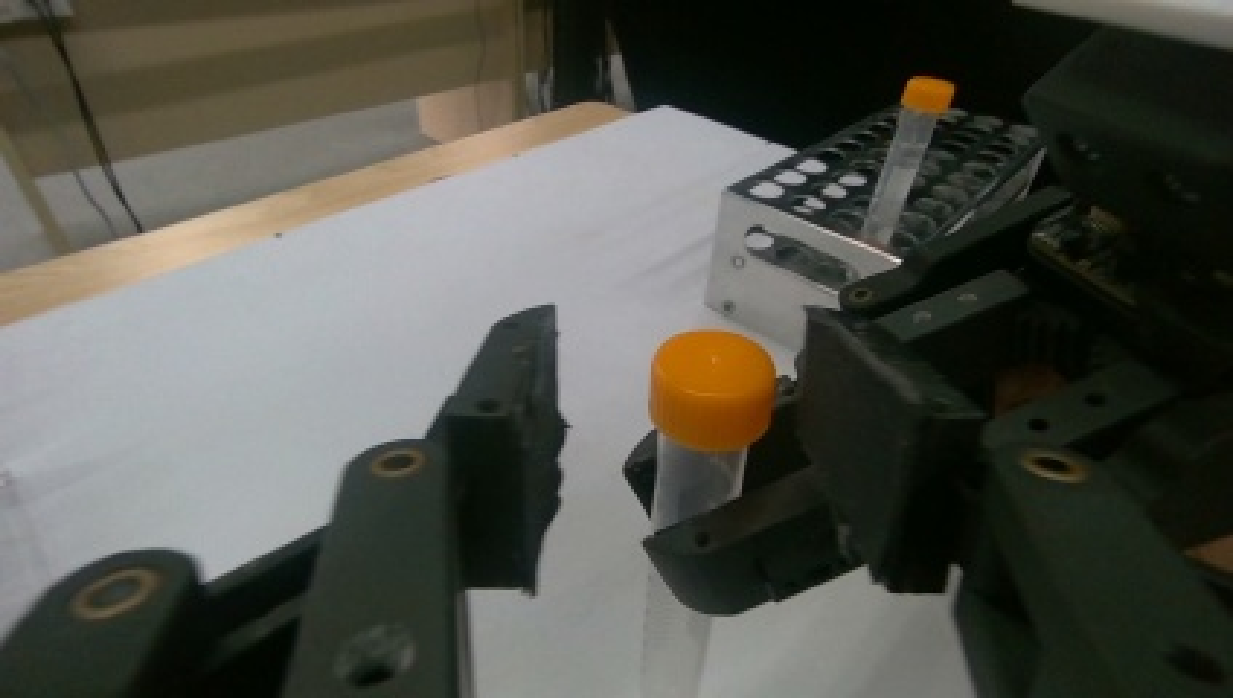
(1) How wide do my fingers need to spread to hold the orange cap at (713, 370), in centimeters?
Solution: 2.1
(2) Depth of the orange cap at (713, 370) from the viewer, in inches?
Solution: 4.4
